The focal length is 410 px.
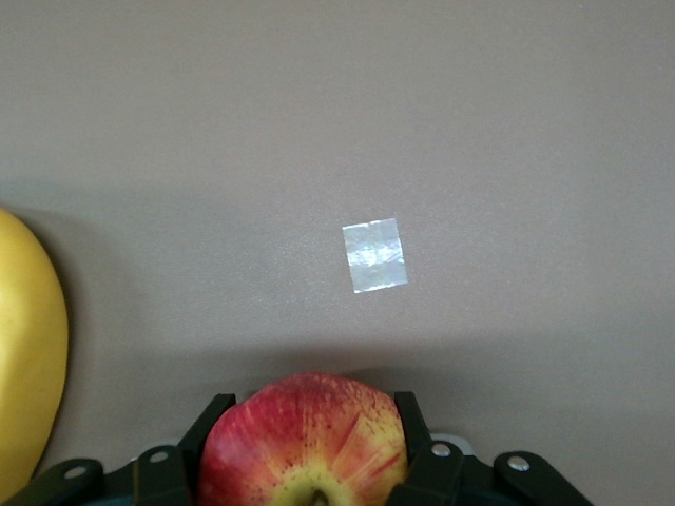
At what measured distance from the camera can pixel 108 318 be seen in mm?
174

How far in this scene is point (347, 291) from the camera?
172 millimetres

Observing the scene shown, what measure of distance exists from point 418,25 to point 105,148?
153mm

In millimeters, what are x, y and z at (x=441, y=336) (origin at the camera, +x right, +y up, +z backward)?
(42, -33, -169)

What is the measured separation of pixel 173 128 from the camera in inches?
7.23

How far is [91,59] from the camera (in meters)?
0.19

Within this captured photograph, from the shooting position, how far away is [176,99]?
0.608ft

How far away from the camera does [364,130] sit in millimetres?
181

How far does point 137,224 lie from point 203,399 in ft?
0.27

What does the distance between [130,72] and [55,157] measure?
5.2 centimetres

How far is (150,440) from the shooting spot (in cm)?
16.7

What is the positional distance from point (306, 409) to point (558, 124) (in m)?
0.16

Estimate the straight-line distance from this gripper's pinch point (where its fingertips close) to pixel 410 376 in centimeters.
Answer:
4.1

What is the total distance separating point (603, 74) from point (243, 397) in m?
0.21

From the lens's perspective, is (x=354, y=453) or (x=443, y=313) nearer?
(x=354, y=453)

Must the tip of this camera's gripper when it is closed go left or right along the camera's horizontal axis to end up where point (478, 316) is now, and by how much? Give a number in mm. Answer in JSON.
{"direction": "right", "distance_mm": 67}

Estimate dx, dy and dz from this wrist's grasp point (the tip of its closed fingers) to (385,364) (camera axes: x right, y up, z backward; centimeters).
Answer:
(2.9, 1.8, -0.4)

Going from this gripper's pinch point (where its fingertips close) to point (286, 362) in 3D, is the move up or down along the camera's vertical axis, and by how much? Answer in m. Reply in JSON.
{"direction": "up", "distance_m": 0.019}

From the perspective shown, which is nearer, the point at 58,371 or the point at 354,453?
the point at 354,453

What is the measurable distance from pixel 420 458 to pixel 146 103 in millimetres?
183

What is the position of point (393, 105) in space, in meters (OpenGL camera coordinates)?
(0.024, 0.068, -0.182)

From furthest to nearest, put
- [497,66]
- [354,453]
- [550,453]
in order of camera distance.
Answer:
[497,66] → [550,453] → [354,453]

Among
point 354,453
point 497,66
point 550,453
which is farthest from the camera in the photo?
point 497,66

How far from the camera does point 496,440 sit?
163 mm

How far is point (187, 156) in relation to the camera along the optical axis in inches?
7.15

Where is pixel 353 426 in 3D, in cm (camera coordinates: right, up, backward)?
(0.4, -4.9, -11.8)
